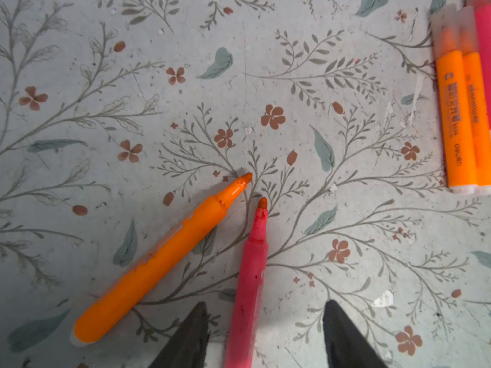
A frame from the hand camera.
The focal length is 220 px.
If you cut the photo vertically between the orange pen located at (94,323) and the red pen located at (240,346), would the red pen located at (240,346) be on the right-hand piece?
yes
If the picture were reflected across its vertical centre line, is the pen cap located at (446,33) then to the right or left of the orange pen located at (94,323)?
left
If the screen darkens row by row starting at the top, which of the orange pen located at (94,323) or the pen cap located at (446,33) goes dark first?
the pen cap
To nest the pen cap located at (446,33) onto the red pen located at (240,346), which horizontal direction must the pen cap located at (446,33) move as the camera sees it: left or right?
left
